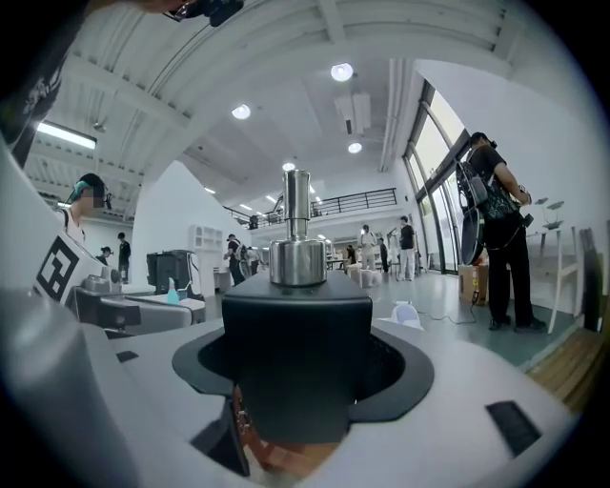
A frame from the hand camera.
From the point at (285, 366), how far is the point at (175, 220) in meters? No need to be exact. Tell me briefly.
Best guess: 4.1m.
The point at (185, 141) is how far from the point at (248, 121) in meters? No need to be exact. Answer in a sentence.
I get 3.8m.
Give me the range from the camera to the point at (185, 141). [meters] No need to be exact. Tell me briefly.
Close to 1.3m.
How much deeper does the point at (175, 220) sit in the image than the point at (285, 366) in meters? No need to be exact. Tell me briefly.
By about 2.7m.
Compute the depth of the point at (387, 268) in camera coordinates. [meters] No need to be exact. Tell me briefly.
Estimated at 5.0m.
Is the point at (248, 121) nearer to the camera than the point at (352, 355), or the other way round? Tell me briefly.
The point at (352, 355), by the look of it.
The point at (352, 355) is how far from the point at (387, 268) in meters? No need to be exact. Tell me briefly.
Just about 5.9m.
